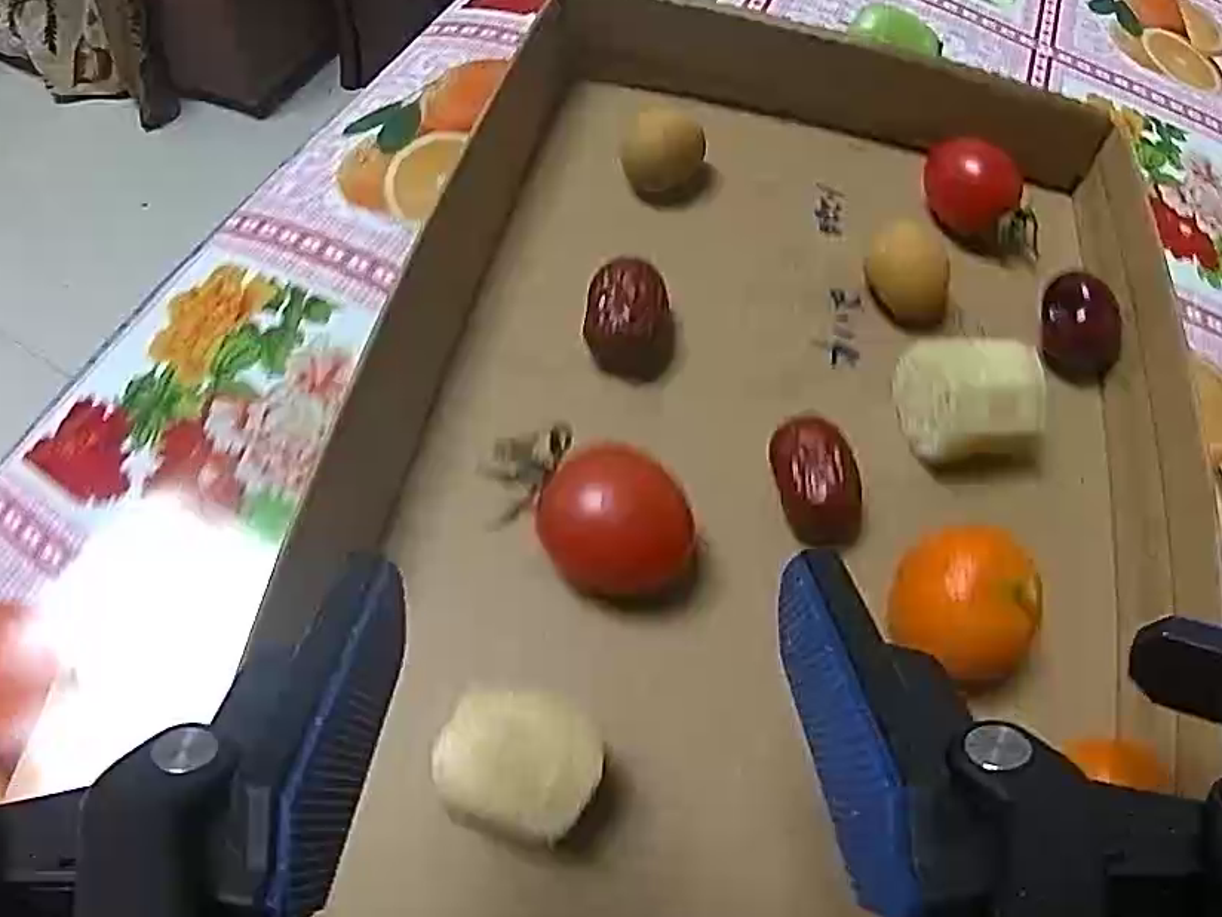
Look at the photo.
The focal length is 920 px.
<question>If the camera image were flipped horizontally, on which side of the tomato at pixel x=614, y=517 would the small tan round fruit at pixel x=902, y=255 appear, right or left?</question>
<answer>Left.</answer>
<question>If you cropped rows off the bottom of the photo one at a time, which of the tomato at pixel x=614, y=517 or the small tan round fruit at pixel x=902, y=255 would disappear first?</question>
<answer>The tomato.</answer>
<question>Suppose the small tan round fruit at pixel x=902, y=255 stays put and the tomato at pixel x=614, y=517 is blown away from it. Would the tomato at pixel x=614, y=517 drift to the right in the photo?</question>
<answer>No.</answer>
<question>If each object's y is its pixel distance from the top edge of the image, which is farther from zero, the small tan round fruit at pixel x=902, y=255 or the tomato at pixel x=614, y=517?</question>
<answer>The tomato.</answer>
